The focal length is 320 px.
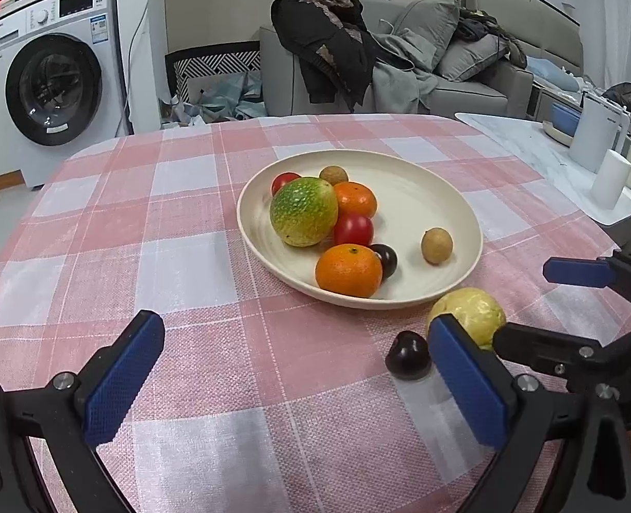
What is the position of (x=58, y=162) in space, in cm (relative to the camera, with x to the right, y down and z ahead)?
(-110.5, -37.2, 98.5)

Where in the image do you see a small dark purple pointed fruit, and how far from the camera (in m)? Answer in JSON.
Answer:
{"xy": [409, 356], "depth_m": 0.158}

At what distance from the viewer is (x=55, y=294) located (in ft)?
0.60

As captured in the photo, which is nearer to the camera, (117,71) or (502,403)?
(502,403)

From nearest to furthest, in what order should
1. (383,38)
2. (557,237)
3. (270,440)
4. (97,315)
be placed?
(270,440)
(97,315)
(557,237)
(383,38)

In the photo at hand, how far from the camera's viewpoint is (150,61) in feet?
3.05

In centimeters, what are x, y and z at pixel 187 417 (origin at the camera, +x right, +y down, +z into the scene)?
(-6.5, 8.7, 14.3)

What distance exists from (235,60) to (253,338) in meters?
1.72

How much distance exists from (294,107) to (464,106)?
0.79 meters

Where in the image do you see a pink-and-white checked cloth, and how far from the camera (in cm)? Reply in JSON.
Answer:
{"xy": [181, 260], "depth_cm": 22.5}

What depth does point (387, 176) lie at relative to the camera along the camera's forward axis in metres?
0.31

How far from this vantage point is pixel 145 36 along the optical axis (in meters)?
0.85

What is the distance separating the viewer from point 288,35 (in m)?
0.87

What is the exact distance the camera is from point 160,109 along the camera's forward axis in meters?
1.10

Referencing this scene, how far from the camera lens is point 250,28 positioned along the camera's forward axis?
135.5cm

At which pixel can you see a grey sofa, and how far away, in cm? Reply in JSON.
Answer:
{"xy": [469, 98], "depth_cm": 117.7}

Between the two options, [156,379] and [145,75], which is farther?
[145,75]

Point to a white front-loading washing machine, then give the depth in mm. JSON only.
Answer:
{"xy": [57, 79], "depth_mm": 886}

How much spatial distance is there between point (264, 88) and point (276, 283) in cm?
156.5

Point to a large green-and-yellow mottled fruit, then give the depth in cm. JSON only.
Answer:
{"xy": [303, 211], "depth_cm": 20.7}

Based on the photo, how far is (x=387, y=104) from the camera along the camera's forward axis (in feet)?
3.56

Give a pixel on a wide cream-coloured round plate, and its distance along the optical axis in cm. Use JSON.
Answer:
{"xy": [438, 203], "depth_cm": 28.1}

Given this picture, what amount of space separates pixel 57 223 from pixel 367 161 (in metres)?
0.33
